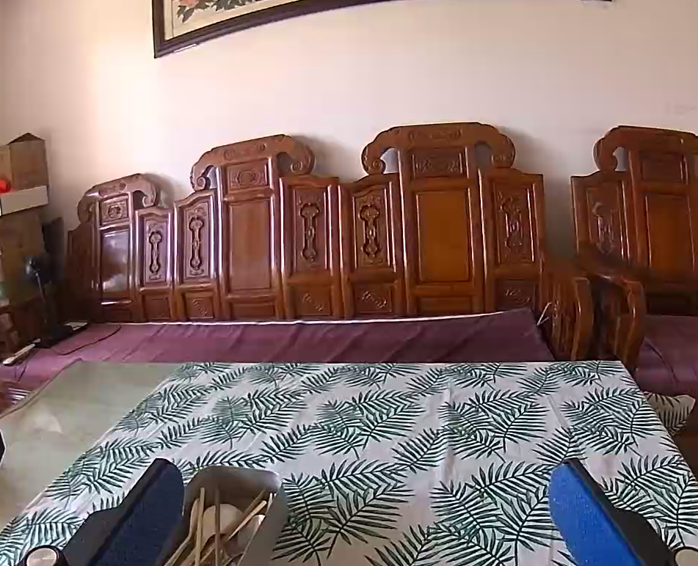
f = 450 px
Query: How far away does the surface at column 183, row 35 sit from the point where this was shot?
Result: Approximately 161.9 cm
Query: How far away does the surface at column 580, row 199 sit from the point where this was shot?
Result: Approximately 136.3 cm
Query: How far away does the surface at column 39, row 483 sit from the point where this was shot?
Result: Approximately 57.3 cm
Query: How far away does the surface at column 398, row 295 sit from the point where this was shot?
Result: Approximately 153.2 cm
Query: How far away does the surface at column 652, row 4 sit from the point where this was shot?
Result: Approximately 115.6 cm
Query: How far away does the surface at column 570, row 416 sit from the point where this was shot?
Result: Approximately 63.5 cm
